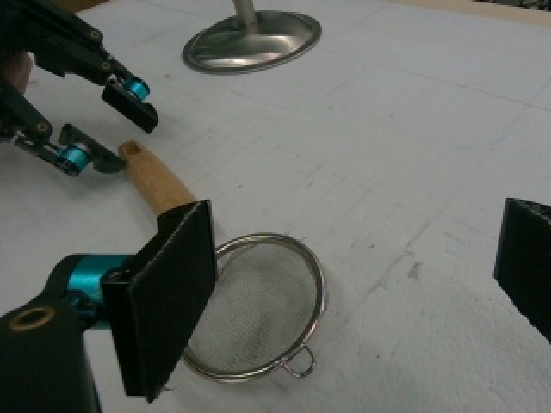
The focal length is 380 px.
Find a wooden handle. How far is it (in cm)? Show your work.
Location: (166, 193)
Edge pixels: (138, 187), (165, 166)
Size in the image = √((165 − 138)² + (187 − 166)²) = 34 px
Real size ≈ 2.0 cm
Depth = focal length × real size ÷ size in the image = 380 × 2.0 ÷ 34 = 22.4 cm
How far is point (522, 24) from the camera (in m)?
0.34
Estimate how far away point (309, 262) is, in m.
0.17
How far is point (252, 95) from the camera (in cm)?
31.4
